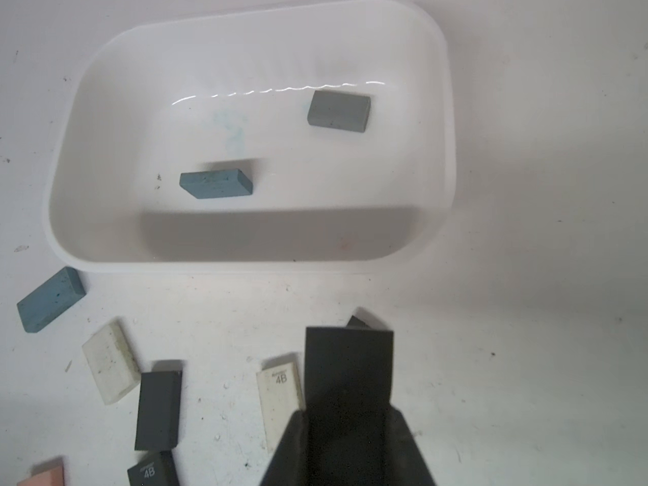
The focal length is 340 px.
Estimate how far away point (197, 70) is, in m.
0.27
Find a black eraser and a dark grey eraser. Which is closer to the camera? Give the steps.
Black eraser: pixel (348, 363), depth ≈ 9.3 cm
Dark grey eraser: pixel (340, 111), depth ≈ 26.1 cm
Comparison: 9.3 < 26.1
Closer to the camera: black eraser
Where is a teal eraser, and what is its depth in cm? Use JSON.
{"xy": [216, 184], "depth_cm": 24.4}
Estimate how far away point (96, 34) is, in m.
0.34
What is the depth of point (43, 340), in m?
0.26
